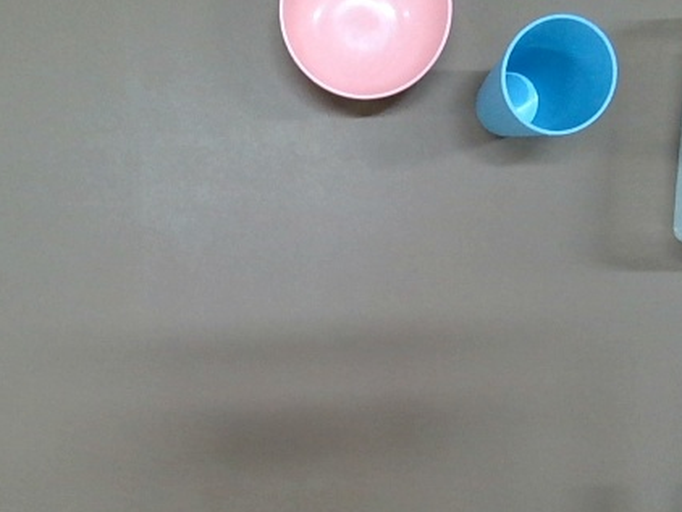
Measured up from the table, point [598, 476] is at 0.0 cm.
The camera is 56.7 cm above the table.
